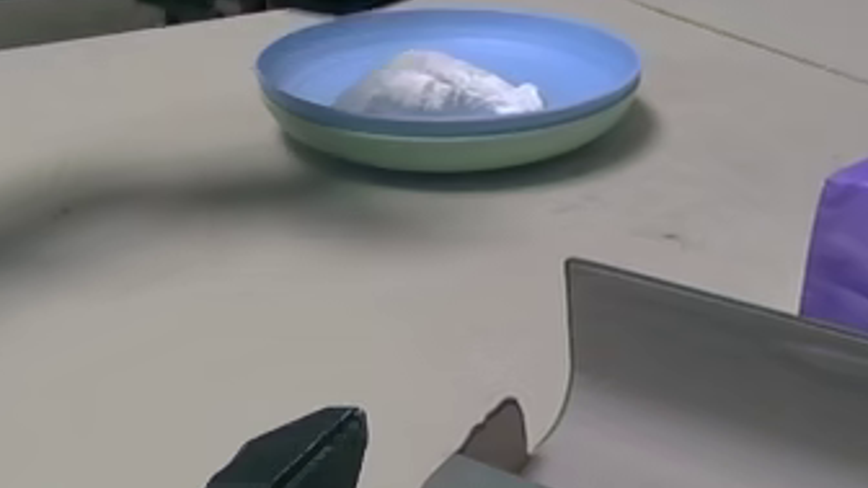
Guess how far the pale green plate @ (484, 143) is from the lens. (Unit: inches) Round it. Not visible? Then just say "skip".
roughly 17 inches

Find the crumpled white tissue and give the pixel. Not visible? Then just say "skip".
(443, 83)

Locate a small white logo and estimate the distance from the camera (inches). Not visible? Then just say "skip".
skip

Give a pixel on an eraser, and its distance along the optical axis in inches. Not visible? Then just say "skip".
skip

